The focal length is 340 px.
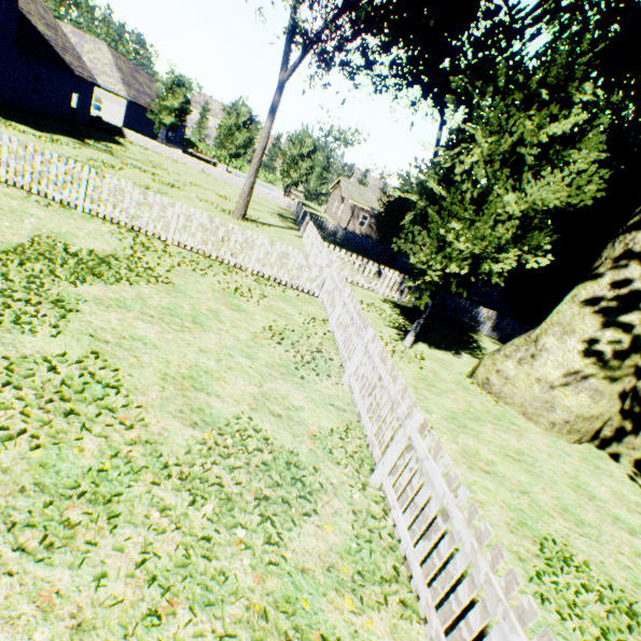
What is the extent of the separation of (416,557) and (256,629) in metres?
1.76

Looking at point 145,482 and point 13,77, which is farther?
point 13,77

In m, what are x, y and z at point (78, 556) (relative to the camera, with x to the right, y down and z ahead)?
(-1.93, 1.87, 2.75)

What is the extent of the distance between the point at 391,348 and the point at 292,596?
7.60 m

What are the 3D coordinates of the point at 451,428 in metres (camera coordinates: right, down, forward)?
(2.74, 2.25, 7.25)

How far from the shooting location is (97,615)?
249cm

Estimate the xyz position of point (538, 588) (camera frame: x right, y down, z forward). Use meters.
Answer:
(2.67, 3.29, 4.29)

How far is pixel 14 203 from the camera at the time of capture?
334 inches

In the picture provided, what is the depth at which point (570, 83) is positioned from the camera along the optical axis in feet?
25.1

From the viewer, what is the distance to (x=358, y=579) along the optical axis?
3.53 meters

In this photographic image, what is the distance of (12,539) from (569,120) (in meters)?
10.8

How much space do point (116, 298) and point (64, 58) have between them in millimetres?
31831

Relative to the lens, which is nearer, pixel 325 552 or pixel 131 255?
pixel 325 552

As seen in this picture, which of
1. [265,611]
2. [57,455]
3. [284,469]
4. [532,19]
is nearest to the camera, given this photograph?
[265,611]

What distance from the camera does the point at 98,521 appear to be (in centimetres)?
302

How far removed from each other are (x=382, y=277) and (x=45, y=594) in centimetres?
1470

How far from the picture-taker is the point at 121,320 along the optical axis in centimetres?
587

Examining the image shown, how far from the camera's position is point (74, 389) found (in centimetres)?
414

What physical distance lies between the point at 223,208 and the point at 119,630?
20.1m

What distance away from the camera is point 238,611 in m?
2.86

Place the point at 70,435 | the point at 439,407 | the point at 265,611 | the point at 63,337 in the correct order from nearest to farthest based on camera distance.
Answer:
the point at 265,611
the point at 70,435
the point at 63,337
the point at 439,407

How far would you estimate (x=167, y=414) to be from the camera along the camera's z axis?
175 inches

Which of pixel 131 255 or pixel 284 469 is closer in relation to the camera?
pixel 284 469
